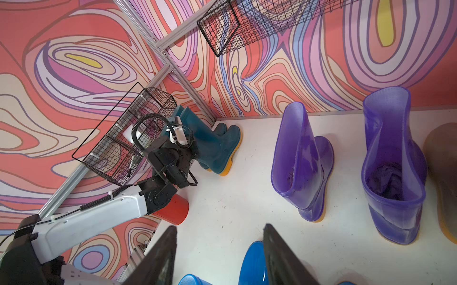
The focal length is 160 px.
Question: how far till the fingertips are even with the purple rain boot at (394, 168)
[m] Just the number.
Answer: 0.18

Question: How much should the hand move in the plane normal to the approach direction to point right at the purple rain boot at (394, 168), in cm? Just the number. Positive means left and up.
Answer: (-32, -8)

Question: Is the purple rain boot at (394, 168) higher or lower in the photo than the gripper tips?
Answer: higher

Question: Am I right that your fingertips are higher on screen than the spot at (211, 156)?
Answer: no

